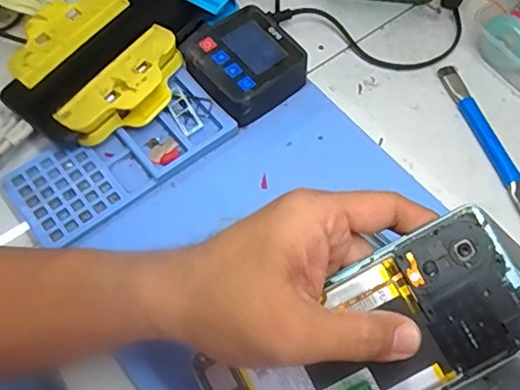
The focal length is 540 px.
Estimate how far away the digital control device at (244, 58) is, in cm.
40.2
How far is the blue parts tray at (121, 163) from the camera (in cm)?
37.2
